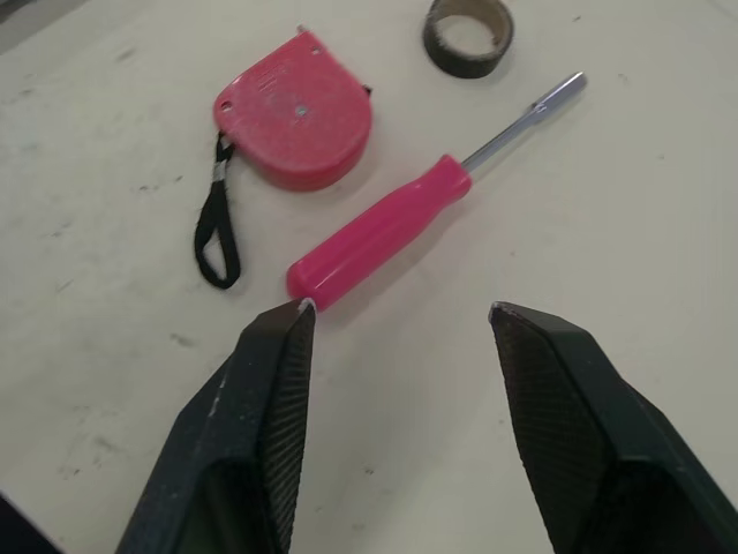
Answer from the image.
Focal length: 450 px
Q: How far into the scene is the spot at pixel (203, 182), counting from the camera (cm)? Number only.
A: 18
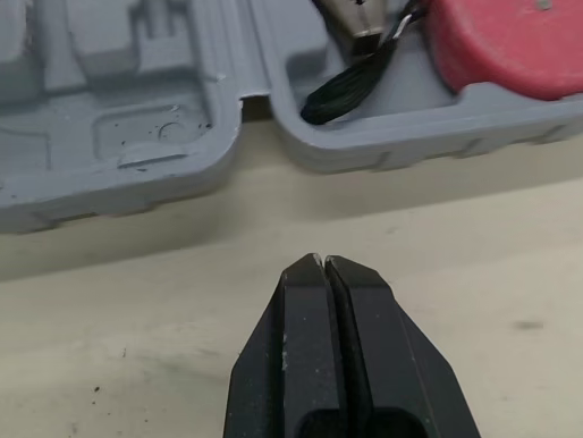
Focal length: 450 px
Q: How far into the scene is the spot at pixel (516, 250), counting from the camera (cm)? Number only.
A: 12
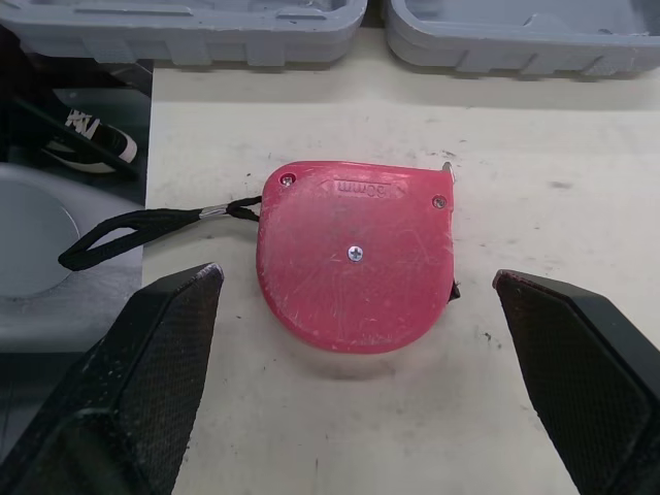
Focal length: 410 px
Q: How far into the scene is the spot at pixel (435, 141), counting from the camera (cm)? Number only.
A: 14
